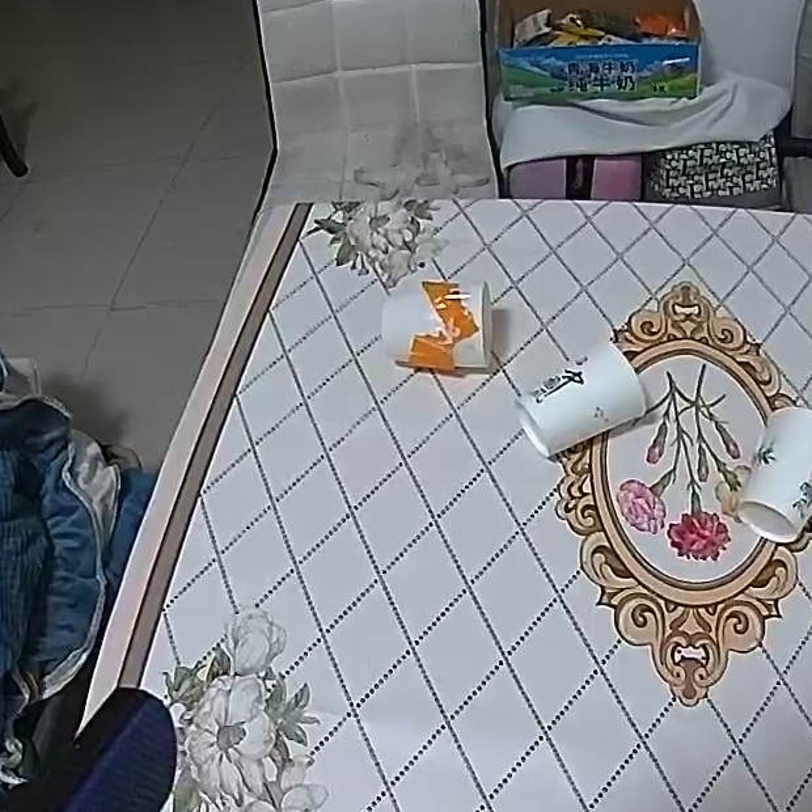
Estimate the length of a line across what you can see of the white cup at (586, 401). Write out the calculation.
Physical span ≈ 10.4 cm
Endpoints: (528, 438), (636, 370)
Apparent span = sqrt((636 - 528)^2 + (438 - 370)^2) = 128 px
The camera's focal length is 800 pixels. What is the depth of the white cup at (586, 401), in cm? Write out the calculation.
Depth = focal length * physical span / apparent span = 800 * 10.4 / 128 = 65.0 cm
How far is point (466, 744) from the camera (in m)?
0.549
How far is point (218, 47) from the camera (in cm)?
266.5
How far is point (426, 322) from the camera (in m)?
0.689
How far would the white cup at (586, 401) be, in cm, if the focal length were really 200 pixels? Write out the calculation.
Depth = focal length * physical span / apparent span = 200 * 10.4 / 128 = 16.2 cm
